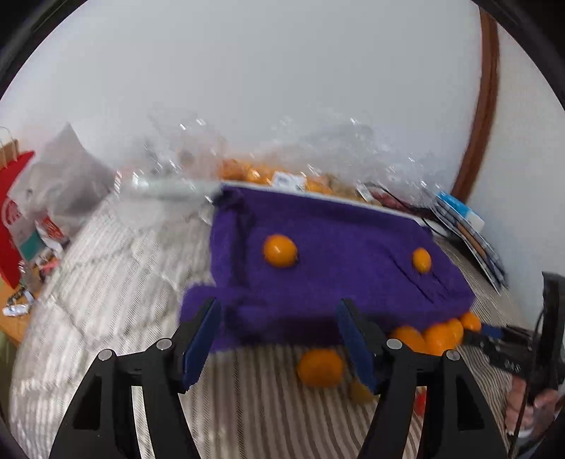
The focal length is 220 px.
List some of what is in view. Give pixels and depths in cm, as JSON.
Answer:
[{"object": "orange", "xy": [320, 367], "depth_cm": 13.1}]

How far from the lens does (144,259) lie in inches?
8.11

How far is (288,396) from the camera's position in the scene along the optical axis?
131mm

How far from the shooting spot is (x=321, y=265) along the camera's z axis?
0.820ft

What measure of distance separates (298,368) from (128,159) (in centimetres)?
51.4

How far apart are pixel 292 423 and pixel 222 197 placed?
24.3 cm

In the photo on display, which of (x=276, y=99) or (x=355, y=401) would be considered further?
(x=276, y=99)

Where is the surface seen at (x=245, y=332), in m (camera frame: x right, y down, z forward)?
(-0.024, 0.061, 0.143)

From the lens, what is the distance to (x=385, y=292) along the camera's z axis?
232 mm

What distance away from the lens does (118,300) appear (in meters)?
0.16

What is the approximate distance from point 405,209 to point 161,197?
489 millimetres

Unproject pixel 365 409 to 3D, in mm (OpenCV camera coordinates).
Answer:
(69, 132, 126)

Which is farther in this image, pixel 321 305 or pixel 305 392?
pixel 321 305

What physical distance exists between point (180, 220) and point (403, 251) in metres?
0.34

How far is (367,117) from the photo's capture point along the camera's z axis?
0.42m

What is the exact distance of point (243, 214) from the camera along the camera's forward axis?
0.26m

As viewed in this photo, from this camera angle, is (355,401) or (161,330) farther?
(161,330)

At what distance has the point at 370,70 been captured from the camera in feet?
1.13
